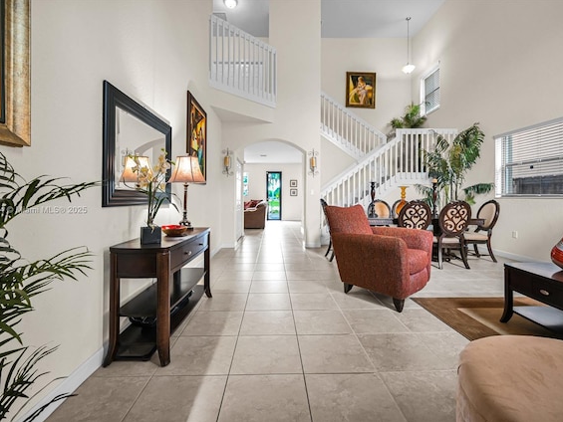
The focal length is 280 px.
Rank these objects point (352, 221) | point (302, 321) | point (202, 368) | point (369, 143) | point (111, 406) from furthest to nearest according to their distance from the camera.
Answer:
point (369, 143), point (352, 221), point (302, 321), point (202, 368), point (111, 406)

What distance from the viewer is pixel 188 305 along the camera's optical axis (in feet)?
8.24

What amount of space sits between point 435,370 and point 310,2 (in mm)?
6702

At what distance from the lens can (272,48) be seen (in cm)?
555

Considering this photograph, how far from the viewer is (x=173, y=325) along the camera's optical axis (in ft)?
7.03

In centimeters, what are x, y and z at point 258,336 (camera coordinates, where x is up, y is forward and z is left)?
(-96, 212, 18)

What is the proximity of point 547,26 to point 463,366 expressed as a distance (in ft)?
18.7

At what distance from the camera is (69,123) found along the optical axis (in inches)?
58.0

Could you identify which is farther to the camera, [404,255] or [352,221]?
[352,221]

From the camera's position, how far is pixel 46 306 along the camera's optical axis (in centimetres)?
131

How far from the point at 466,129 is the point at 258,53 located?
452 centimetres

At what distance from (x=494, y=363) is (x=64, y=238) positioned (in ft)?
6.38

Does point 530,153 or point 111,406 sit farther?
point 530,153

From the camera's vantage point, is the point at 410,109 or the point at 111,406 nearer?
the point at 111,406

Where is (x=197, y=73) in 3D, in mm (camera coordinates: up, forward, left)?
(1940, 3903, 1180)

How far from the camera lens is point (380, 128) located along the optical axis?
8.47 metres

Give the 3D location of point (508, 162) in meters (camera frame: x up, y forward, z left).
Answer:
(0.86, 5.03, -4.04)

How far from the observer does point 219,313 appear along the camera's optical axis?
2.56 meters

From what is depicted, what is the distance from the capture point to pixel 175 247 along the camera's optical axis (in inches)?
75.2

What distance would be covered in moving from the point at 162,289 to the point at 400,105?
8.76m

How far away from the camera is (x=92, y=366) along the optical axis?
167 cm

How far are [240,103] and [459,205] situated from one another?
3.98 m

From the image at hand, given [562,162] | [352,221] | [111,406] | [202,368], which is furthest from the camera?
[562,162]
